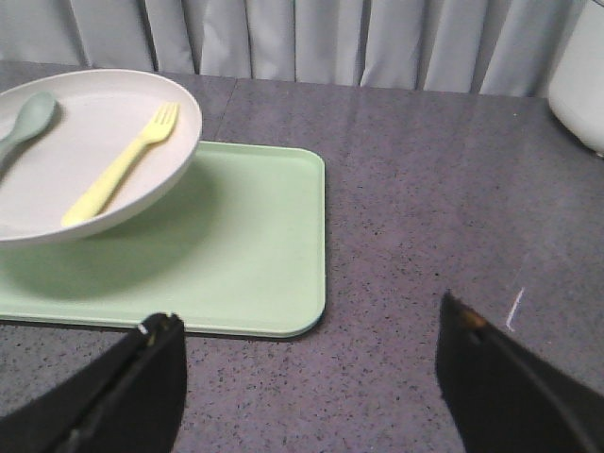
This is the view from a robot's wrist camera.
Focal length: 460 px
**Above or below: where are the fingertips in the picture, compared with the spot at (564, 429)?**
above

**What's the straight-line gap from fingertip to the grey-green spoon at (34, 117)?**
42.5 cm

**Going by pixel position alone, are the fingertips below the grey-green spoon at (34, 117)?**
yes

